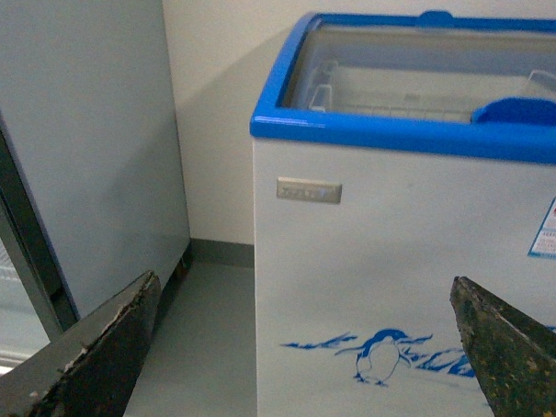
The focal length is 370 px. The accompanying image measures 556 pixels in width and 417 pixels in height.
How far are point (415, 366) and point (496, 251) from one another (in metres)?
0.223

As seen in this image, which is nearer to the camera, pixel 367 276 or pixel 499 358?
pixel 499 358

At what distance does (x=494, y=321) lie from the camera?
3.26 inches

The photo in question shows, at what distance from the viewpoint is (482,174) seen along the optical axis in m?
0.363

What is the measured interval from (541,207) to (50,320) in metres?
0.748

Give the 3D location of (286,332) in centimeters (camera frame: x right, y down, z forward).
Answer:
(1.2, 17.8, 52.8)

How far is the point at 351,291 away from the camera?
470 mm

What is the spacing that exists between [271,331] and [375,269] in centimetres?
18.4

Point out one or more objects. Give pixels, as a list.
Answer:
- taller grey-white cabinet [80,140]
- fridge [382,261]

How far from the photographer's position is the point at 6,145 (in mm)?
486

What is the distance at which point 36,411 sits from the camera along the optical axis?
0.055m

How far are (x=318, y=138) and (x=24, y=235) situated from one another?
0.467 m

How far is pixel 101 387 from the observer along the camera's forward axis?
0.072 meters

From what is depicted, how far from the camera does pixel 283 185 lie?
40.8 cm

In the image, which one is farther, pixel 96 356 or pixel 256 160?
pixel 256 160

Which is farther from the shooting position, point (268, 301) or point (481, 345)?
point (268, 301)

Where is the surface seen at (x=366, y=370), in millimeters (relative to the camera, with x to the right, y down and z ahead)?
(132, 244, 549)

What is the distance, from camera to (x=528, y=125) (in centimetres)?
35.2
